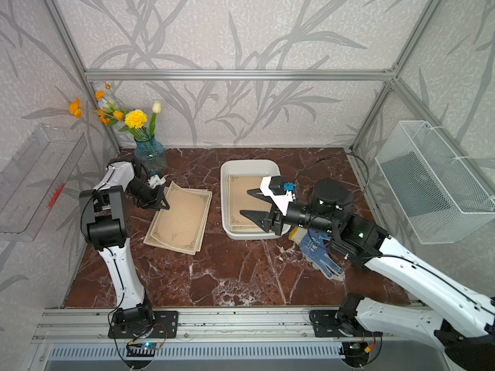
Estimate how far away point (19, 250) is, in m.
0.691
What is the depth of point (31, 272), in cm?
73.3
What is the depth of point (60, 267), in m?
0.853
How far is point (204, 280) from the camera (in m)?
0.843
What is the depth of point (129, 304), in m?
0.638
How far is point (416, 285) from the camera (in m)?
0.434
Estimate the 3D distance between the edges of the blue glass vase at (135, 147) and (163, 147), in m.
0.113
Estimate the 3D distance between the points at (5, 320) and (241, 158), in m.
0.954
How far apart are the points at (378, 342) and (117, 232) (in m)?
0.792
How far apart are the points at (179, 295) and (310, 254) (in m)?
0.467
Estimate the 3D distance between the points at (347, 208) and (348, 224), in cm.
8.4
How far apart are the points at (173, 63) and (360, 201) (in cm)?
93.6
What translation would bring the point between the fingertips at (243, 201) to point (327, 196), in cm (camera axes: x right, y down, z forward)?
14.8, -2.8, -13.6
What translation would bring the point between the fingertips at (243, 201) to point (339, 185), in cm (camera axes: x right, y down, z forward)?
17.8, -4.8, -12.0
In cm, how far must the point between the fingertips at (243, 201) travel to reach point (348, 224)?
23.1
